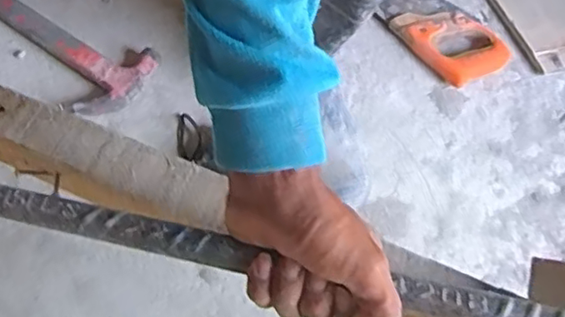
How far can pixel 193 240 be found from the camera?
0.362m

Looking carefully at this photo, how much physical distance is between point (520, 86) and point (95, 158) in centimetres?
62.0

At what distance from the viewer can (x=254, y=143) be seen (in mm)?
330

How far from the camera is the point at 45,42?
2.313 feet

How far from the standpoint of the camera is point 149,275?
633 millimetres

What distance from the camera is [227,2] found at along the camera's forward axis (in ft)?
0.988

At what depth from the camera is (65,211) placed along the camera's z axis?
35.9 cm

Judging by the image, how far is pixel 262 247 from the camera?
355mm

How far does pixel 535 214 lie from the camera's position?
30.47 inches

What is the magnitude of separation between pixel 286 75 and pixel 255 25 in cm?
3.1

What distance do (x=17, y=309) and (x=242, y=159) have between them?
0.385 meters

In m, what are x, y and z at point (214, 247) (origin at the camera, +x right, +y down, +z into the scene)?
(-0.043, 0.053, 0.362)

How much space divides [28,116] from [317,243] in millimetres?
271

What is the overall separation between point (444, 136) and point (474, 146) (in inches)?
1.48

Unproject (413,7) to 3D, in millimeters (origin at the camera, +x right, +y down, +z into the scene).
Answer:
(179, -216, 864)

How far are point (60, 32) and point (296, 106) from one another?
19.60 inches

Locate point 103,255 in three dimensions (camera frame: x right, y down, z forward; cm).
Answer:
(-19.5, 10.5, 62.5)

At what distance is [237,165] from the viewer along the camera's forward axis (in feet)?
1.114
